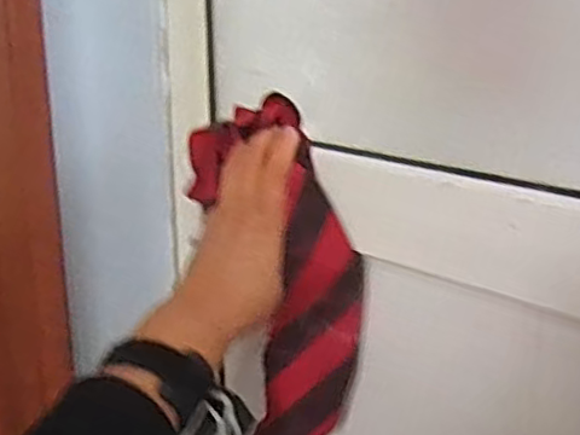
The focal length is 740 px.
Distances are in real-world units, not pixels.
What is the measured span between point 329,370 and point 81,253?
19.8 centimetres

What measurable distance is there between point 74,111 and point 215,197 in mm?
118

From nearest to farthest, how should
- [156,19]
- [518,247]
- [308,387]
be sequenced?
[518,247]
[308,387]
[156,19]

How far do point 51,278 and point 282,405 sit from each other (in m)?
0.184

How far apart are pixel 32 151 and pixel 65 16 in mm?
94

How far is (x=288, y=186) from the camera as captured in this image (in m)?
0.475

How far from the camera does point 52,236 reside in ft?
1.718

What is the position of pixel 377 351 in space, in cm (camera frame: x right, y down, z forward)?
(5.9, 9.0, 49.9)

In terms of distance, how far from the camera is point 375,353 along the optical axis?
0.500 m

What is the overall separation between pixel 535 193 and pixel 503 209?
0.020 m

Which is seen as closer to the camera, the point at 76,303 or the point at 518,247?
the point at 518,247

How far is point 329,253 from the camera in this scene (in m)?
0.474

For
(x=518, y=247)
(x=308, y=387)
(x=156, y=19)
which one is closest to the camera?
(x=518, y=247)

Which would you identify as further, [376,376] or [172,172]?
[172,172]

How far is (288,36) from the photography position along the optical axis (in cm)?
49.6

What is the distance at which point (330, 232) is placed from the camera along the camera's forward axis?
1.547 feet

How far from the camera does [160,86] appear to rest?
0.573m

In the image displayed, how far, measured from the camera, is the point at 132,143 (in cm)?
56.3

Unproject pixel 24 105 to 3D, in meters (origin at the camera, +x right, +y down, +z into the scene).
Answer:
(-0.174, -0.074, 0.494)

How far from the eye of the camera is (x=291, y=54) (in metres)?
0.498

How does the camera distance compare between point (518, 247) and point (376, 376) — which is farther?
point (376, 376)

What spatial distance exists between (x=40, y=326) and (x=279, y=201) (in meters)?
0.197

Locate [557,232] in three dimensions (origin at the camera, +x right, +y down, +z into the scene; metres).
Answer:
(0.136, 0.008, 0.374)
